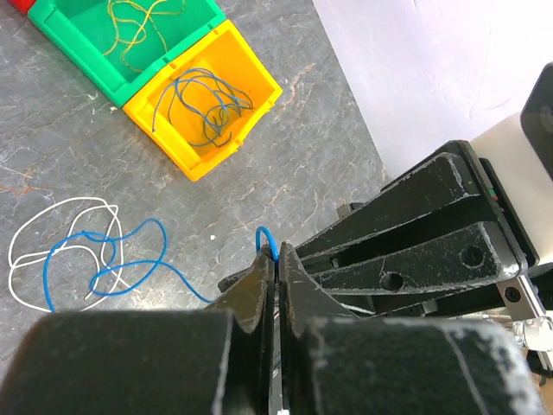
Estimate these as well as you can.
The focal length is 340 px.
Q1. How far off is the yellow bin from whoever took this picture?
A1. Maybe 474 mm.

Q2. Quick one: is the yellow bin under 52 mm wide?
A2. No.

